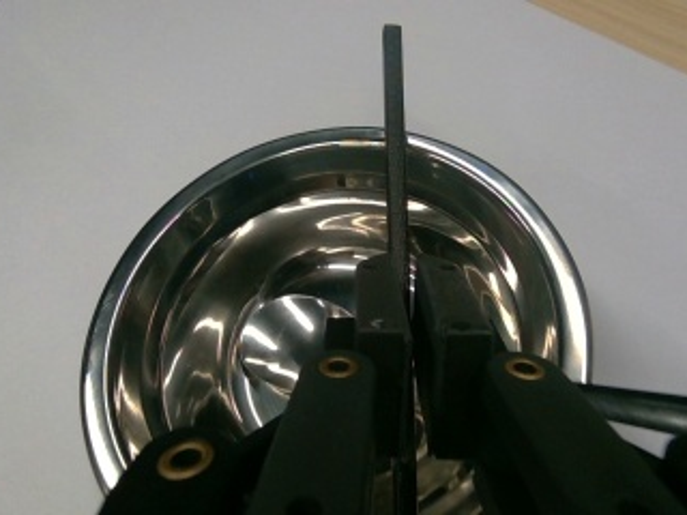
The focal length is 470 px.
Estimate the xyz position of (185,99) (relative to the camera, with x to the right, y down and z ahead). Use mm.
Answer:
(-88, -89, 265)

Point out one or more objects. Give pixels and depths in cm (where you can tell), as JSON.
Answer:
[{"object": "bowl", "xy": [228, 267], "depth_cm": 16.8}, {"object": "strip", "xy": [393, 140]}]

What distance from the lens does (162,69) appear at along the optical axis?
11.11 inches

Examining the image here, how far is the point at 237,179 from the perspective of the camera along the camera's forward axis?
0.531ft

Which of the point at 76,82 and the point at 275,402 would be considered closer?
the point at 275,402

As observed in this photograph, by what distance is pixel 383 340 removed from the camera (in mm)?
75

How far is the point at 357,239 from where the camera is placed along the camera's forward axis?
17.4 cm

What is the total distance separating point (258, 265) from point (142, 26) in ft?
0.756

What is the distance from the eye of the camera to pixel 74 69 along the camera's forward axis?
0.295m

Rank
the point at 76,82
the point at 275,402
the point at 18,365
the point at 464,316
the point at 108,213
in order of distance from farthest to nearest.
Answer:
the point at 76,82 → the point at 108,213 → the point at 18,365 → the point at 275,402 → the point at 464,316

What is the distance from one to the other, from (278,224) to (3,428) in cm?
13.1

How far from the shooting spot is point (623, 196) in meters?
0.194

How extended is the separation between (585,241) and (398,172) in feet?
0.339

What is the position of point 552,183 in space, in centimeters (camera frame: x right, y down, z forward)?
(9.2, -3.3, 20.2)

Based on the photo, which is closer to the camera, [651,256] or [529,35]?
[651,256]

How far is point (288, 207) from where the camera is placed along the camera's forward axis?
0.559 ft

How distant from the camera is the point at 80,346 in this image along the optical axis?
0.193 m
